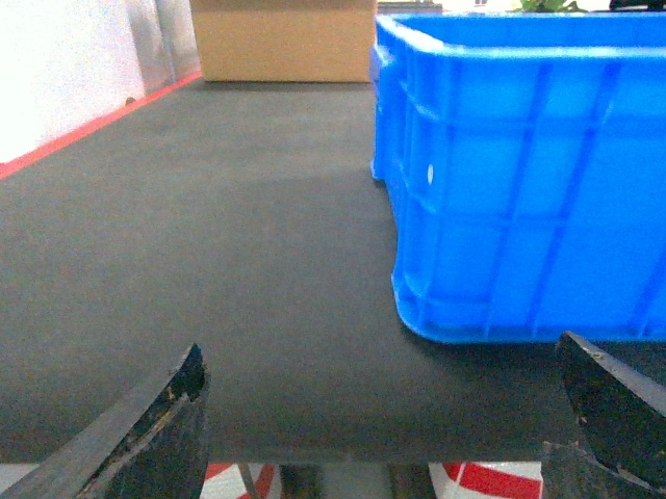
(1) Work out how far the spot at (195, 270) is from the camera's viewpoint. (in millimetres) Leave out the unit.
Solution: 343
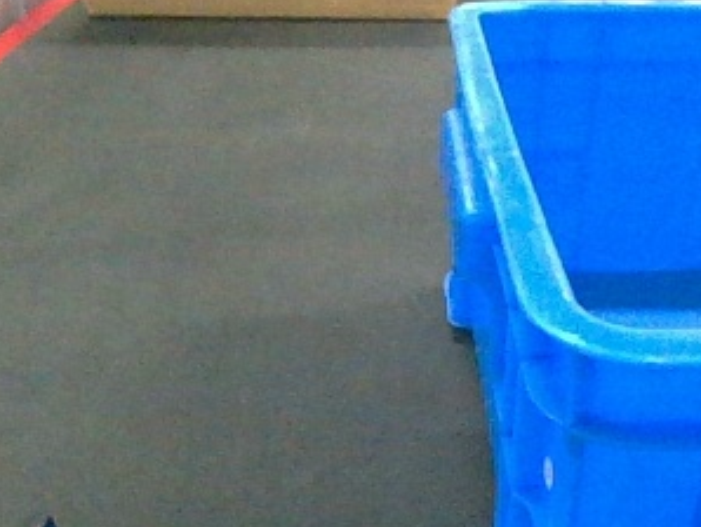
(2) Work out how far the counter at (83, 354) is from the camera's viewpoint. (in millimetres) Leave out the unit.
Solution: 532
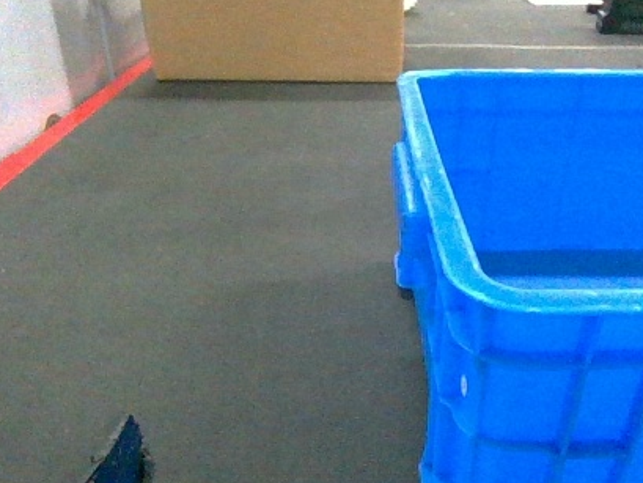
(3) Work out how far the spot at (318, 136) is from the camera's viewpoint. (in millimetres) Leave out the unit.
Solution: 924
